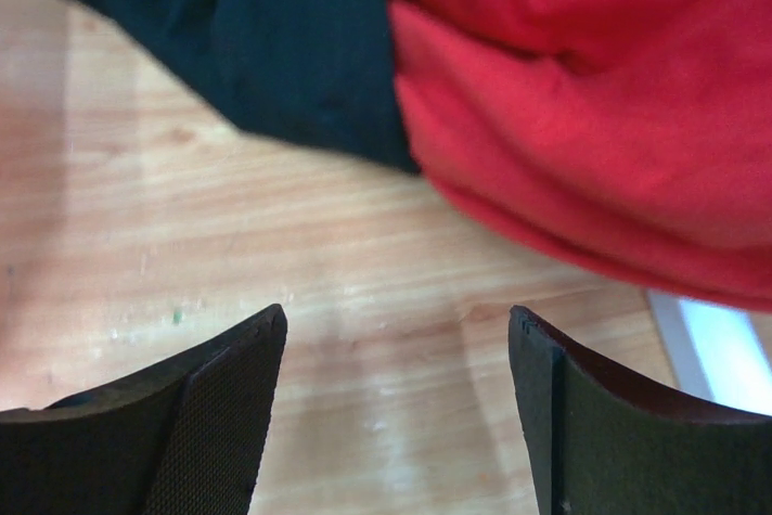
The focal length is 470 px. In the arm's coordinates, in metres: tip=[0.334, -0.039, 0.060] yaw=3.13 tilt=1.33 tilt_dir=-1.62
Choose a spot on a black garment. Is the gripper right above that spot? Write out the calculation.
Black garment: at (284, 60)
Spot straight below the gripper: (385, 355)
Error right in the image: about -0.047 m
Error up in the image: about 0.103 m
Image right, in the arm's axes = (cos(yaw), sin(yaw)) = (cos(3.13), sin(3.13)) = (-1.000, 0.012)
Image up, in the arm's axes = (-sin(yaw), cos(yaw)) = (-0.012, -1.000)
Move = error right * image right + error up * image up = -0.047 * (-1.000, 0.012) + 0.103 * (-0.012, -1.000) = (0.046, -0.104) m
Goal = tip + move = (0.334, -0.039) + (0.046, -0.104) = (0.380, -0.143) m
Distance to move = sqrt(0.046^2 + (-0.104)^2) = 0.114 m
Lined up (within 0.02 m)? 0.114 >= 0.02, so no
